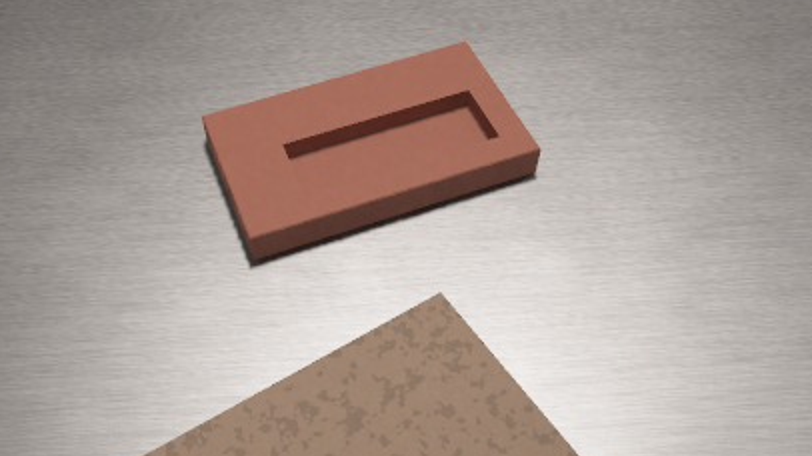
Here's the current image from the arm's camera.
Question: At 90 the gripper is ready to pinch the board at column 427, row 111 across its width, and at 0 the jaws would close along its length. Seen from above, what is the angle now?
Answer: 19°

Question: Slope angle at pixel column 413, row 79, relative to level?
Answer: 0°

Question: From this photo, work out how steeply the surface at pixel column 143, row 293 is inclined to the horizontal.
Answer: 0°

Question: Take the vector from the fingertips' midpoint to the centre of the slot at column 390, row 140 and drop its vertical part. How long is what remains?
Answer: 18.4 centimetres

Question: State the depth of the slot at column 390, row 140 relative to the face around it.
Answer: 0.7 centimetres

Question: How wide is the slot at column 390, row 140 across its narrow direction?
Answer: 2.6 centimetres

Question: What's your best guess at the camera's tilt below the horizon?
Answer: 51°

